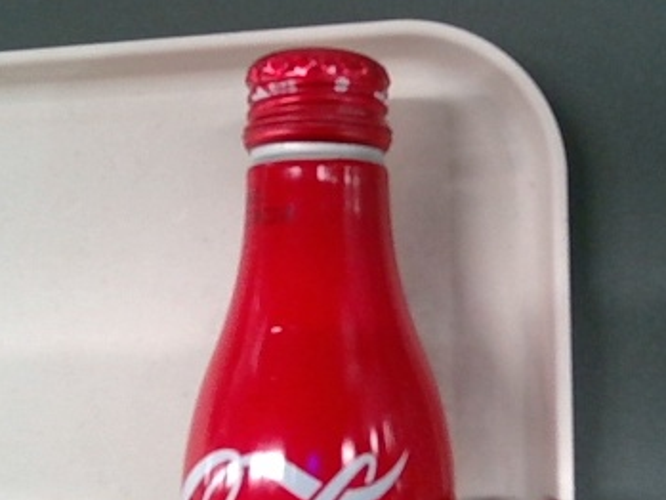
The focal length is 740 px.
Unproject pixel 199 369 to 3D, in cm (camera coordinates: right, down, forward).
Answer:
(-3.2, 2.9, 17.8)

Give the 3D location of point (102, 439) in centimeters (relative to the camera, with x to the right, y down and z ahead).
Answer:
(-5.7, 4.7, 18.1)

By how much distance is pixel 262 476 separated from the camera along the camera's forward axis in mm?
126

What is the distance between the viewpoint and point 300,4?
181 millimetres

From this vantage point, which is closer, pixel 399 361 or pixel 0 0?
pixel 399 361

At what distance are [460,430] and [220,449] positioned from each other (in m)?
0.061

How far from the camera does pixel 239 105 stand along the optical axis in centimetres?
18.1

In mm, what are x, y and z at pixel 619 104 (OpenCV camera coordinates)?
(65, -33, 166)

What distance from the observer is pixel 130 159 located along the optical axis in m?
0.185

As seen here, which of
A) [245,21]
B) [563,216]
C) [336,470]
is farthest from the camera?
[245,21]

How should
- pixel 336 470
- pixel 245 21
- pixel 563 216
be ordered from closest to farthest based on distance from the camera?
1. pixel 336 470
2. pixel 563 216
3. pixel 245 21

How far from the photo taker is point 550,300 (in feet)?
0.535

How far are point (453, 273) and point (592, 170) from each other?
0.039 m

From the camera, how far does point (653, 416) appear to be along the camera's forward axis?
160 millimetres

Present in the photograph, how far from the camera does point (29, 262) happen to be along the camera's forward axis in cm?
18.8

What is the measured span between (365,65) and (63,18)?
0.093 meters

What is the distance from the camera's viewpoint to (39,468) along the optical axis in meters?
0.184

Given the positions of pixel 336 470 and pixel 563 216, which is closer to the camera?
pixel 336 470

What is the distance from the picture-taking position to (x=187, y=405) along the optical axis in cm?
17.8

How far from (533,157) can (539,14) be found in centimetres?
3.4

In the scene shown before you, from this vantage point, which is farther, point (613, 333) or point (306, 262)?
point (613, 333)

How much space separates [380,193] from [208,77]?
6.5cm

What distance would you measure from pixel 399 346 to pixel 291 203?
0.033 metres
